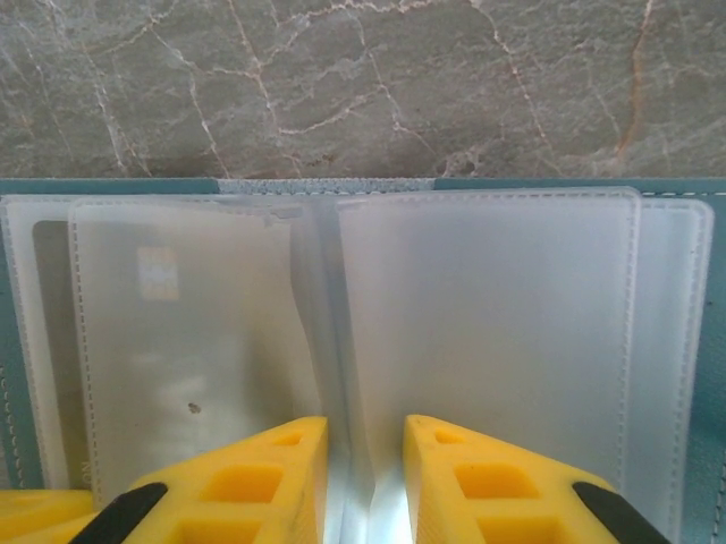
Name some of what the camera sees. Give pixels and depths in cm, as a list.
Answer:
- card holder (709, 398): 8.0 cm

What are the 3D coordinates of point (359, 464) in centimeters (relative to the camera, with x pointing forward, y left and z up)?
(9.0, 0.2, -4.0)

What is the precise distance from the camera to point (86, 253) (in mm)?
91

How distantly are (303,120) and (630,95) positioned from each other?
6.1cm

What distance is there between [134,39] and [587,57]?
89 mm

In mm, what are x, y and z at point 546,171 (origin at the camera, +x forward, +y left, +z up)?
(83, -34, 18)

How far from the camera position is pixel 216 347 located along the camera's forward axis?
91 mm

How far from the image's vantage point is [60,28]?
0.093 metres

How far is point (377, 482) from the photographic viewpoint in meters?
0.090

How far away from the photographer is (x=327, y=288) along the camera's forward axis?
0.085 metres

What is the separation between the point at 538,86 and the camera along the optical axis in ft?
0.265

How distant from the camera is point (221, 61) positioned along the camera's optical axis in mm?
89

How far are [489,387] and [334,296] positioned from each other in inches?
1.35

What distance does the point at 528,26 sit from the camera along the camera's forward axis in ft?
0.260
